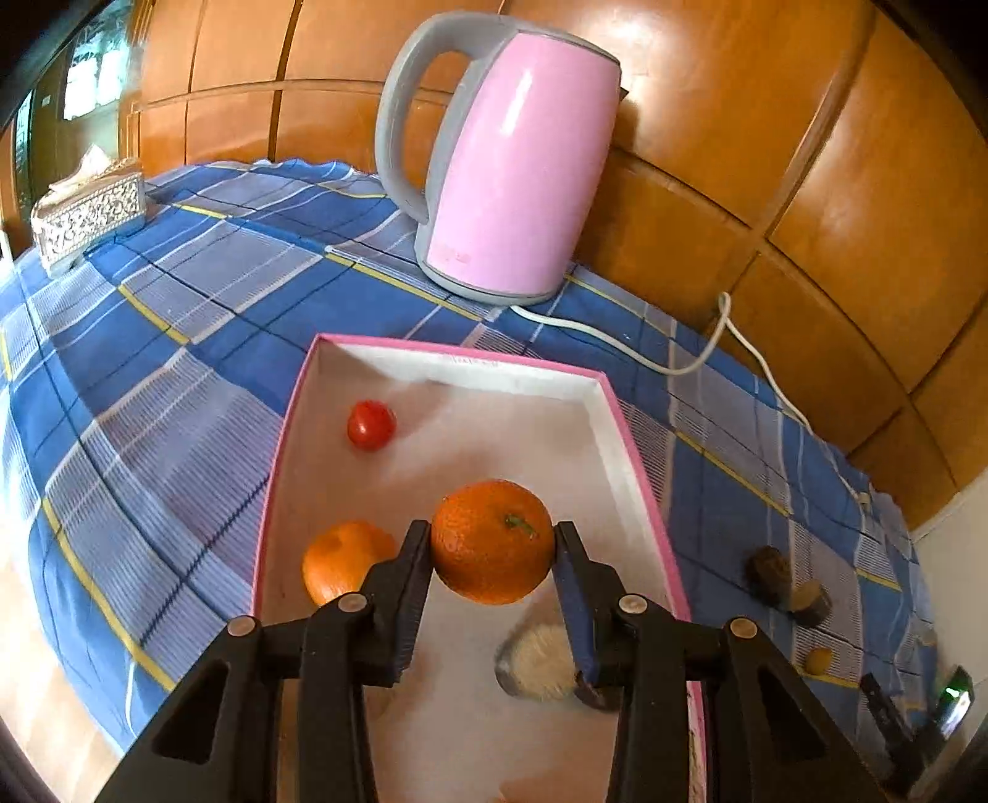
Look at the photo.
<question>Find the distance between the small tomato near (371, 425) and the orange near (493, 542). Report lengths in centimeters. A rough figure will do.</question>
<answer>11</answer>
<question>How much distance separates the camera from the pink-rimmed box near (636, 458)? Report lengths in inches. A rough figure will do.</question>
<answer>8</answer>
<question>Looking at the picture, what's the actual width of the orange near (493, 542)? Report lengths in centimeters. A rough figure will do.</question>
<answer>4</answer>
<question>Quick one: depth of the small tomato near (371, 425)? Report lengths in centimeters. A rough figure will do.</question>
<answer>18</answer>
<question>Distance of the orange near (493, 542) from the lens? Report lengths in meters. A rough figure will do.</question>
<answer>0.10</answer>
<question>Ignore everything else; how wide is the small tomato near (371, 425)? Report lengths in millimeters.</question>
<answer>26</answer>
